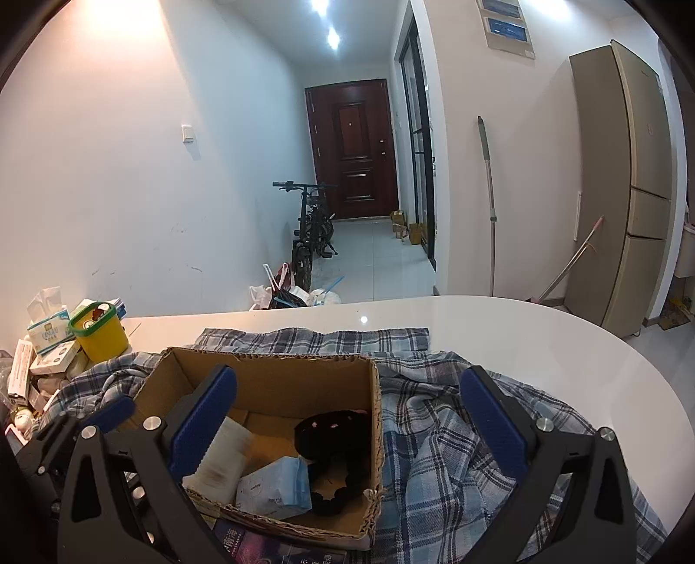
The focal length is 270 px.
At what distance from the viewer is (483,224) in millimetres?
1285

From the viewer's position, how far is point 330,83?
3.02 metres

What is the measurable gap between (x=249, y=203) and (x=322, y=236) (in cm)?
93.6

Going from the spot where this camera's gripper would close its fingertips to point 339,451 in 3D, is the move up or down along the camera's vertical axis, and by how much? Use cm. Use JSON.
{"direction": "down", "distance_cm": 9.3}

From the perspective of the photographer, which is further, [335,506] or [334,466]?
[334,466]

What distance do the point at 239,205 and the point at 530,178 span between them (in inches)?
69.54

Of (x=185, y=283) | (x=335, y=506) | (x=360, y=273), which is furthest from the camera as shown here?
(x=360, y=273)

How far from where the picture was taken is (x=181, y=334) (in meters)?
0.42

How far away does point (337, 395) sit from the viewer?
0.22 meters

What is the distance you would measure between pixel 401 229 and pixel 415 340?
2.91m

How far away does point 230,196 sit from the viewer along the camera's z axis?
1.44 metres

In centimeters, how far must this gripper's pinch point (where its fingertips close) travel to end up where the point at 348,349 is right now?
22.9

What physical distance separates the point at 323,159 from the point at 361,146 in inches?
23.37

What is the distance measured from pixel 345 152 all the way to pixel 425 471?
4.00 metres

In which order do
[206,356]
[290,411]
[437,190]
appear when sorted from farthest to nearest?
[437,190], [290,411], [206,356]

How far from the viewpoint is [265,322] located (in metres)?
0.44

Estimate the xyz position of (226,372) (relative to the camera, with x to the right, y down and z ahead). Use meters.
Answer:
(-0.049, 0.033, 0.097)

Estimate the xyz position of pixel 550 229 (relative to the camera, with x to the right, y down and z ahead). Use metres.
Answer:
(1.228, -0.362, 1.234)

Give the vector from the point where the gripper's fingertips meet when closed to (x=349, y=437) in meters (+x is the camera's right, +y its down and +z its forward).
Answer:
(0.002, 0.081, 0.061)

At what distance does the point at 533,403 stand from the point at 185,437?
0.918 feet

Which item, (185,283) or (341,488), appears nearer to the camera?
(341,488)

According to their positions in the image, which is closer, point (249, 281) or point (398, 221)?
point (249, 281)

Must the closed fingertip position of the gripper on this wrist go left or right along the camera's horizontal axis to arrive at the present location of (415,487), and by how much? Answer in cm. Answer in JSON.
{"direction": "right", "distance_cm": 5.0}

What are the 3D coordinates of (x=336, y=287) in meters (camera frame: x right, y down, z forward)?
(-0.078, -0.019, 2.139)

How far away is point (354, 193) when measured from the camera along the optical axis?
3.82 metres

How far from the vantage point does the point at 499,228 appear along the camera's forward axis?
1.28 meters

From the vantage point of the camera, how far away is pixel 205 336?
40.9 centimetres
